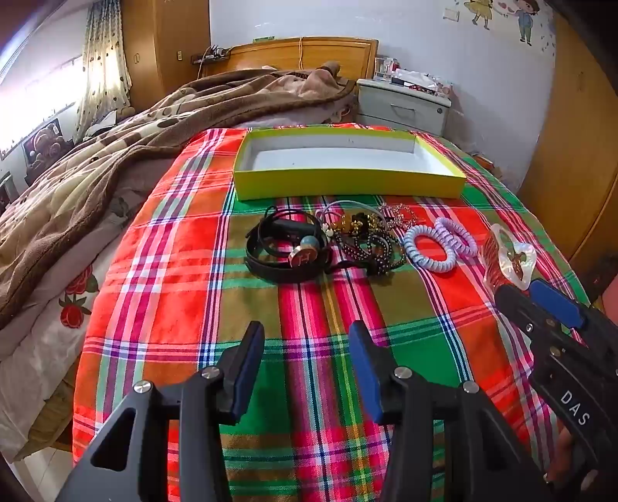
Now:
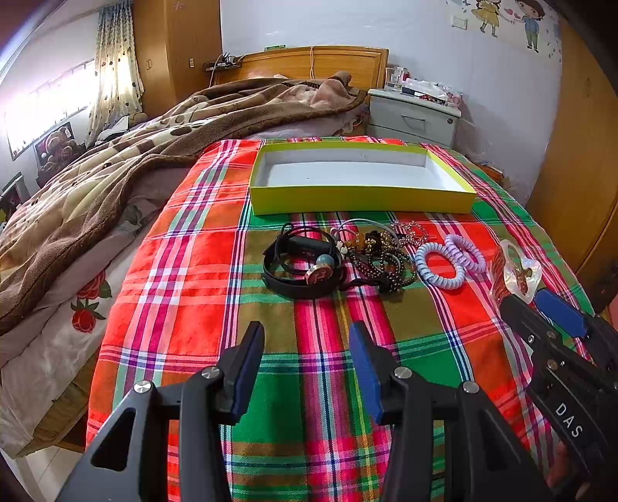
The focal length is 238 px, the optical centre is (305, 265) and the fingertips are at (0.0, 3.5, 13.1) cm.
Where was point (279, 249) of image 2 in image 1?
[262, 232]
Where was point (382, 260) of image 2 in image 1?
[370, 242]
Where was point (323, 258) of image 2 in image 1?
[307, 240]
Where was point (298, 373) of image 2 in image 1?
[283, 360]
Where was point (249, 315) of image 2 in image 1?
[232, 301]
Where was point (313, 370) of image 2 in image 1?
[298, 356]
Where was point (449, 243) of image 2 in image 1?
[438, 225]
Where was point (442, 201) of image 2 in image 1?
[431, 185]
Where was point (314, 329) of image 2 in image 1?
[299, 313]
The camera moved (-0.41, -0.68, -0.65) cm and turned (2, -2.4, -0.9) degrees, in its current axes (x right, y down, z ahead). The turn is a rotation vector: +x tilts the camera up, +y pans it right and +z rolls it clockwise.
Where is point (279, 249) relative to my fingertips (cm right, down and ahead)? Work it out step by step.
In image 1: (262, 232)
Lens distortion: small
With the camera's turn undone = (262, 232) rotated by (-2, 2.4, 0.9) degrees = (273, 240)
Shift in y = 240 - 249 = -9 px, too small to triangulate
Estimated depth ~ 19.1 cm
Right of the camera = (x - centre x) * depth / focal length = (279 - 305) * 19.1 / 238 = -2.1 cm
Down from the camera = (y - centre y) * depth / focal length = (249 - 265) * 19.1 / 238 = -1.3 cm
From the fingertips = (right, down, depth) - fingertips = (-2.1, -1.3, 19.1) - (0.0, 3.5, 13.1) = (-2.1, -4.8, 6.0) cm
Between the fingers? no
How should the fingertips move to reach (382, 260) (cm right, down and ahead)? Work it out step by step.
In image 1: (370, 242)
Lens distortion: small
With the camera's turn undone = (370, 242) rotated by (-2, 2.4, 0.9) degrees = (381, 251)
Shift in y = 251 - 260 = -9 px, too small to triangulate
Estimated depth ~ 18.5 cm
Right of the camera ~ 6.2 cm
Down from the camera ~ -0.4 cm
From the fingertips = (right, down, depth) - fingertips = (6.2, -0.4, 18.5) - (0.0, 3.5, 13.1) = (6.2, -3.9, 5.4) cm
Between the fingers? no
